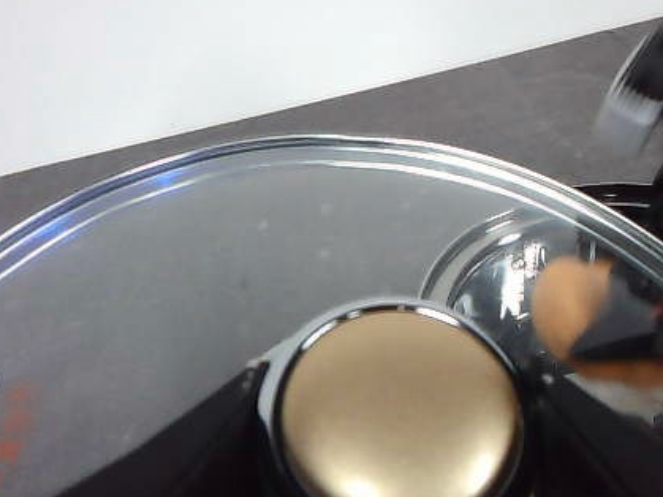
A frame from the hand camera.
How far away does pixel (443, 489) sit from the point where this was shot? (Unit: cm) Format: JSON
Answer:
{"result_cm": 10.0}
